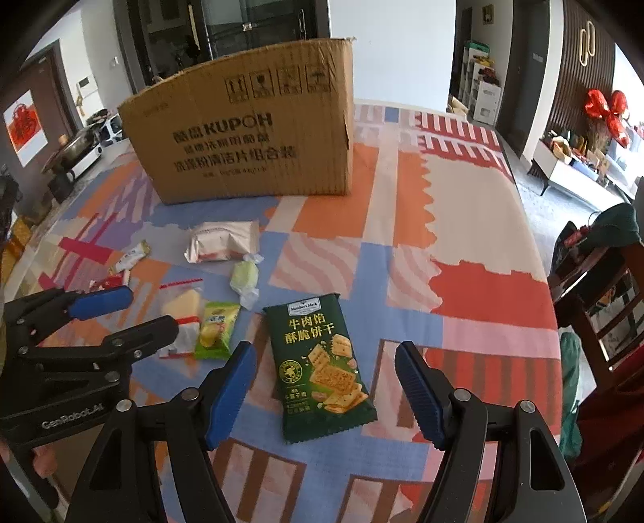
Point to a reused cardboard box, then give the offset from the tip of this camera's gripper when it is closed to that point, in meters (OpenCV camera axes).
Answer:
[241,133], offset (-0.074, -0.160, 0.049)

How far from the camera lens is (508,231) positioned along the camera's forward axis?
0.199m

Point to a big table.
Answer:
[462,225]

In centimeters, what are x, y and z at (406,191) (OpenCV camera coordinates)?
(8.3, -8.9, 23.7)

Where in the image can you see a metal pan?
(76, 146)

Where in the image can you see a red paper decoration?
(25, 126)

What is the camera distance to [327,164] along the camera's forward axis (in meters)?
0.204

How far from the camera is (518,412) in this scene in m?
0.058

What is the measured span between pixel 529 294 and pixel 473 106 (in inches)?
140.44

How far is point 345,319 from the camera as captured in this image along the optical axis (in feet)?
0.530

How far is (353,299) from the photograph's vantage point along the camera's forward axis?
0.558ft

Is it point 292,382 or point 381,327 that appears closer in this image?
point 292,382

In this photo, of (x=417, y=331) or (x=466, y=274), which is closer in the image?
(x=417, y=331)

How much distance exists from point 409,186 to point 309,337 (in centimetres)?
19.0

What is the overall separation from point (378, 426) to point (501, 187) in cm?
30.2

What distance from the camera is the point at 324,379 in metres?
0.129

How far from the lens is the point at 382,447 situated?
11.3 cm

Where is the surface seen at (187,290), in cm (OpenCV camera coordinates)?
(-11.4, 1.1, 18.3)

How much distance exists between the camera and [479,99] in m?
2.065

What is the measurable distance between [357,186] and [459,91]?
4.137 m

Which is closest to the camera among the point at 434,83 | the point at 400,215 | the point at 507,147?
the point at 400,215

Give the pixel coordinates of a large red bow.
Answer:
(607, 110)

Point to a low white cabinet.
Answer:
[580,177]
